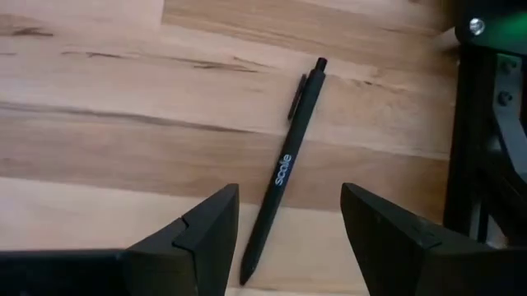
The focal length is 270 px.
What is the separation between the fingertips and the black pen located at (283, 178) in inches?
Looks like 2.1in.
